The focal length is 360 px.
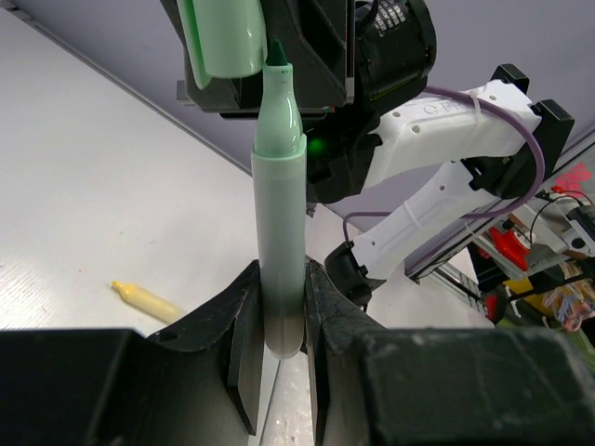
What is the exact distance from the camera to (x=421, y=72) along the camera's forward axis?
0.810 ft

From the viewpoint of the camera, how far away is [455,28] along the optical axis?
1.975ft

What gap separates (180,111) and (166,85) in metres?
0.057

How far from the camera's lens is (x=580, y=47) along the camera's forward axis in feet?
1.930

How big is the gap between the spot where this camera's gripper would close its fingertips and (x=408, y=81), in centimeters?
17.7

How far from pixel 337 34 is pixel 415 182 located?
26.79 inches

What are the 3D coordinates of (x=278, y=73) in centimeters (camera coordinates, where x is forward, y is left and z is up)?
(8.5, 0.5, 3.6)

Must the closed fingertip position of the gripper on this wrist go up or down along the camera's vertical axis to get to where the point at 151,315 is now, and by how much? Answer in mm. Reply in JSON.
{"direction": "down", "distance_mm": 93}

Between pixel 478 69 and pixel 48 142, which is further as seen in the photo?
pixel 478 69

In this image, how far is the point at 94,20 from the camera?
0.694 metres

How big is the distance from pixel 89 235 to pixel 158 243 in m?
0.090

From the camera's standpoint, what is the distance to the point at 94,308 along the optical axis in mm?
417

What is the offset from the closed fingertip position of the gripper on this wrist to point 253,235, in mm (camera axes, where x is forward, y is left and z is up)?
(511, 79, 3)

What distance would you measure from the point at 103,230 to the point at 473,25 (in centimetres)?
65.7

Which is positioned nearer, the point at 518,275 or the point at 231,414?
the point at 231,414

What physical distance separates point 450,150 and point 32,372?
36.2 cm

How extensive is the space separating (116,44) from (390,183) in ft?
2.053

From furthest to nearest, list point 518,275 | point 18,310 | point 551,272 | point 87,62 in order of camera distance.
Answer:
point 551,272
point 518,275
point 87,62
point 18,310

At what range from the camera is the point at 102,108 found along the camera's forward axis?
2.079 ft

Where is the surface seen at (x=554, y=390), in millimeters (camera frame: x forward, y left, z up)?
(32, -23, -15)

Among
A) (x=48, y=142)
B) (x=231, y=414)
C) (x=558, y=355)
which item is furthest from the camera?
(x=48, y=142)

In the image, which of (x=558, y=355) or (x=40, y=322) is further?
(x=40, y=322)

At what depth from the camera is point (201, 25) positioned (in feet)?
0.264

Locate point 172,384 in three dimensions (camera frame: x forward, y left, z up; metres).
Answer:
(0.040, 0.014, -0.017)

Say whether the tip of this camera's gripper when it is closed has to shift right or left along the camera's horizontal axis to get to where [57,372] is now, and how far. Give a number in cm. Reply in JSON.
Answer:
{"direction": "left", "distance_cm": 1.6}

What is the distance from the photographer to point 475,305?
1.032 metres

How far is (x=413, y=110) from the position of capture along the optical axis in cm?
31.8
